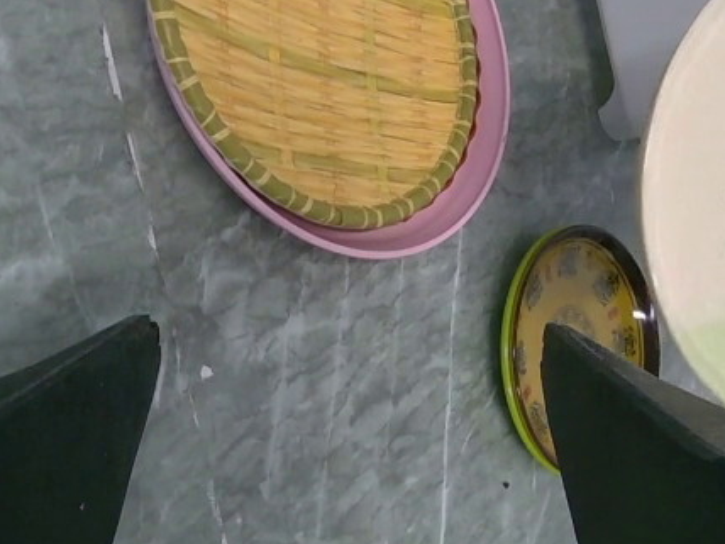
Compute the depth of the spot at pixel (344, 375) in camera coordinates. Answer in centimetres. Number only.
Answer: 30.7
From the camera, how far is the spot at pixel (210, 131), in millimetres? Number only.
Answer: 233
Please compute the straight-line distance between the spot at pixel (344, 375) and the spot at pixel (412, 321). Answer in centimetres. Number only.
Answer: 5.0
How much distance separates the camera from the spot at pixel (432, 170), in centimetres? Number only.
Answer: 31.6
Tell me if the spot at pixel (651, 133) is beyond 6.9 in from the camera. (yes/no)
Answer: yes
